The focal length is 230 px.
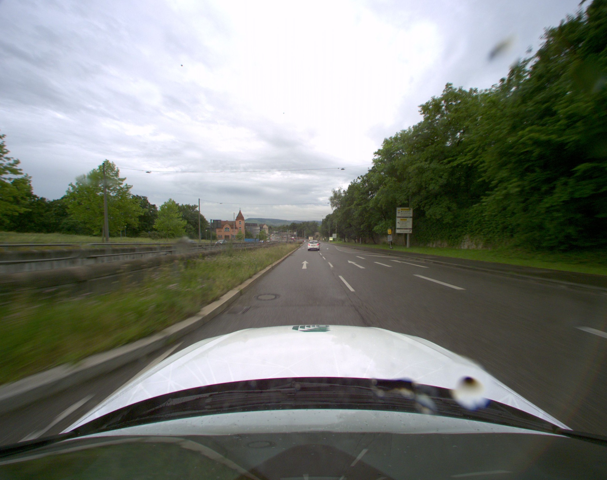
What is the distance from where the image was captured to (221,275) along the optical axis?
268 inches

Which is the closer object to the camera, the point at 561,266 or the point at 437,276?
the point at 437,276

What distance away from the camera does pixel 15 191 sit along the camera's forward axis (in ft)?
73.5

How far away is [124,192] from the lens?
35.5 meters

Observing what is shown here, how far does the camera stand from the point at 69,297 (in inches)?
132

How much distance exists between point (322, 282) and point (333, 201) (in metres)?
61.3

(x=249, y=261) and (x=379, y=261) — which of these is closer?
(x=249, y=261)

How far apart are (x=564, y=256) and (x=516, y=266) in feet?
12.6

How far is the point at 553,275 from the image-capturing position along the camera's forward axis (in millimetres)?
8108

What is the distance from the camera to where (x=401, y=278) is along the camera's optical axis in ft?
28.1

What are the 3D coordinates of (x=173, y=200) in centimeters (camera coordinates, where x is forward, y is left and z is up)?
(5123, 3038, 839)

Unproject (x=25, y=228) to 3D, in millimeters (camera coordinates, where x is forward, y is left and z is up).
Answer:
(43454, 54062, 1894)

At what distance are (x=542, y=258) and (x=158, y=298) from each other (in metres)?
17.7

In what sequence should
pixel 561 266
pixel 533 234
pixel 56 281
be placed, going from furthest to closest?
1. pixel 533 234
2. pixel 561 266
3. pixel 56 281

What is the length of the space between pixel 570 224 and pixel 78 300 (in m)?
19.0

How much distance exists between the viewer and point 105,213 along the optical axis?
36.5 meters

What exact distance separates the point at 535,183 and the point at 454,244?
12.7m

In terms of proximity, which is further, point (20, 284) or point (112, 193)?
point (112, 193)

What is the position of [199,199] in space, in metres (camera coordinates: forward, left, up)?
(58.80, 28.12, 9.97)

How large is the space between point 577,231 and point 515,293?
36.8 ft

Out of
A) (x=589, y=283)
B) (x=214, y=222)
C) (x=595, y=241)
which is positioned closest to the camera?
(x=589, y=283)

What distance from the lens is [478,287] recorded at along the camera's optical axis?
688 cm

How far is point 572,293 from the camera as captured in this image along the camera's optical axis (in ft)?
20.0
